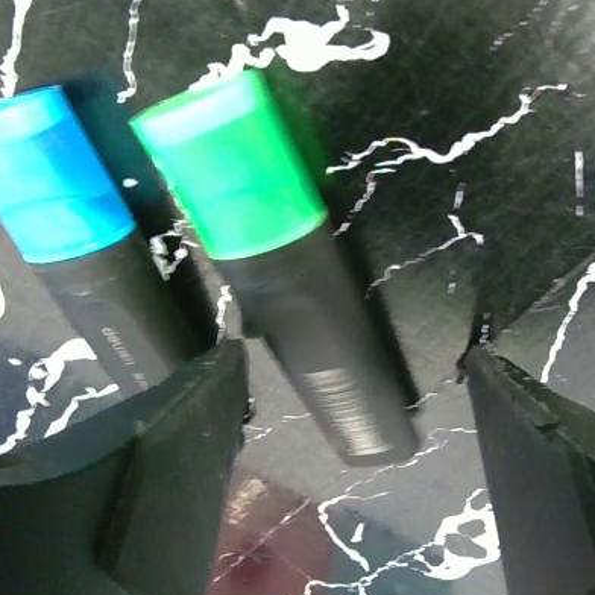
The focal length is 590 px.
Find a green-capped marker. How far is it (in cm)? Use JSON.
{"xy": [220, 146], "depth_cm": 10.6}
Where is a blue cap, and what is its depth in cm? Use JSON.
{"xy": [38, 173], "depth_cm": 11.8}
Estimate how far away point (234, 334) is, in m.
0.156
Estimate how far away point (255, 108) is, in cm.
10.7
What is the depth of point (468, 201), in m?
0.129
